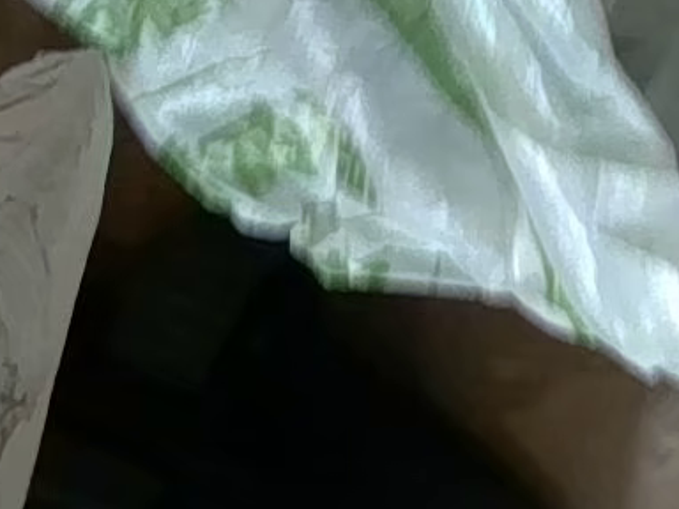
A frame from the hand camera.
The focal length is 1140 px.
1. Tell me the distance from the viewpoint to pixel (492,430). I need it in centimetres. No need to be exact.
67 centimeters
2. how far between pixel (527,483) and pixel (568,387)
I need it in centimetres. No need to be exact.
9 centimeters
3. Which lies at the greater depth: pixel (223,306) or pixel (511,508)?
Pixel (511,508)
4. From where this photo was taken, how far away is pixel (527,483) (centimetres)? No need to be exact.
68 centimeters
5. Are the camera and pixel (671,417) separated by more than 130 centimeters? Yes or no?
No
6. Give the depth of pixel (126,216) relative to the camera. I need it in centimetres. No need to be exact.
65 centimeters
